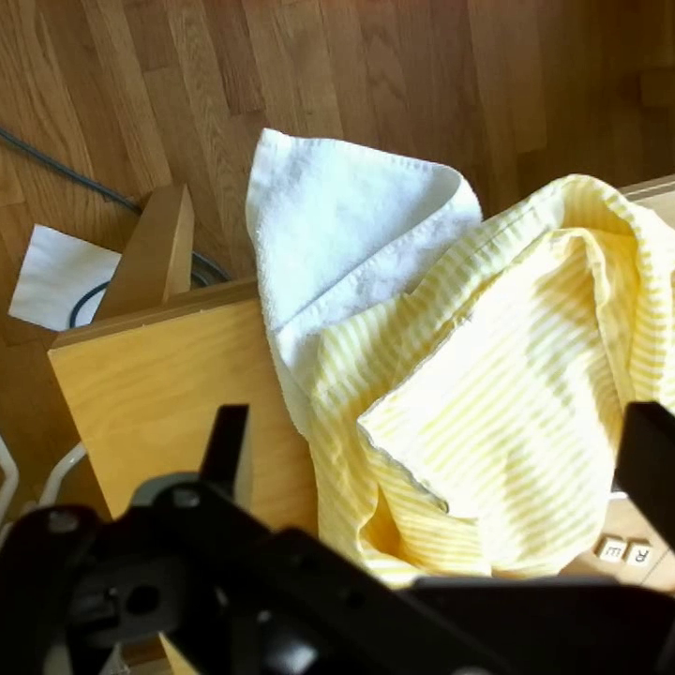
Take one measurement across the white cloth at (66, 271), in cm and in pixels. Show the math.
Physical size ≈ 16.0 cm
Edge pixels: (46, 327), (78, 239)
Apparent size = √((78 − 46)² + (327 − 239)²) = 94 px
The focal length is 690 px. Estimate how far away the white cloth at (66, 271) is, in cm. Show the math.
Depth = focal length × physical size ÷ apparent size = 690 × 16.0 ÷ 94 = 117.4 cm
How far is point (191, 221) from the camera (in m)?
1.010
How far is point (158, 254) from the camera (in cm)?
64.6
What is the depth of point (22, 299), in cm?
112.3
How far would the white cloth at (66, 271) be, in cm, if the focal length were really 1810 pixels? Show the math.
Depth = focal length × physical size ÷ apparent size = 1810 × 16.0 ÷ 94 = 308.1 cm
